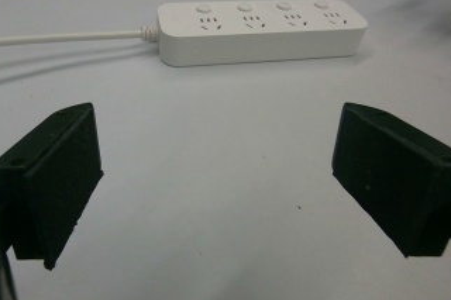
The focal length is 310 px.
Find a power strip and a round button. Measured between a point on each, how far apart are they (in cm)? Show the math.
Power strip: pixel (227, 31), depth ≈ 27.4 cm
Round button: pixel (203, 9), depth ≈ 30.1 cm
Difference across the image ≈ 3.8 cm
Depth difference = 30.1 − 27.4 = 2.7 cm
Total distance = √(difference across the image² + depth difference²) = √(3.8² + 2.7²) = 4.7 cm
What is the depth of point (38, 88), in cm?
26.0
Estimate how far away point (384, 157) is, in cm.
8.3
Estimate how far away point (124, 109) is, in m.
0.246
